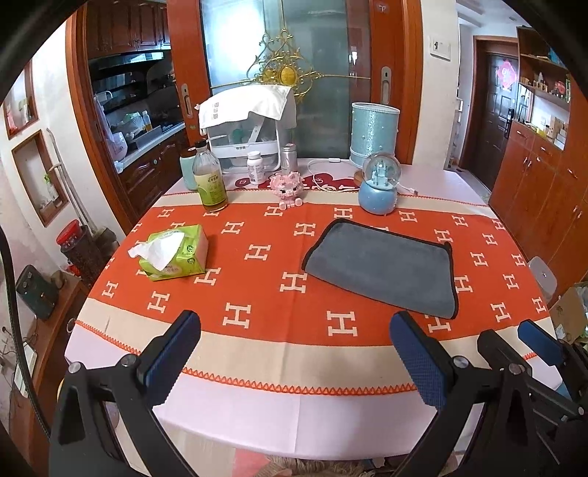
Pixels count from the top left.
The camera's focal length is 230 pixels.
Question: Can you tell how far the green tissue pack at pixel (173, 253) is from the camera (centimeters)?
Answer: Approximately 38.2 cm

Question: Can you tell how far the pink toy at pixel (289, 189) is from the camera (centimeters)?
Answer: Approximately 54.7 cm

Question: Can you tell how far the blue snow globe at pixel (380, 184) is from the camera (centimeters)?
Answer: Approximately 49.8 cm

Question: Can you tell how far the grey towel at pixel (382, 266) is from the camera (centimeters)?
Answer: Approximately 40.8 cm

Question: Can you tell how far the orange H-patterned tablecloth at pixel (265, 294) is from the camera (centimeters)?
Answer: Approximately 39.2 cm

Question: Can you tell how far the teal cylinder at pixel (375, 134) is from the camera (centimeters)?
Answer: Approximately 50.8 cm

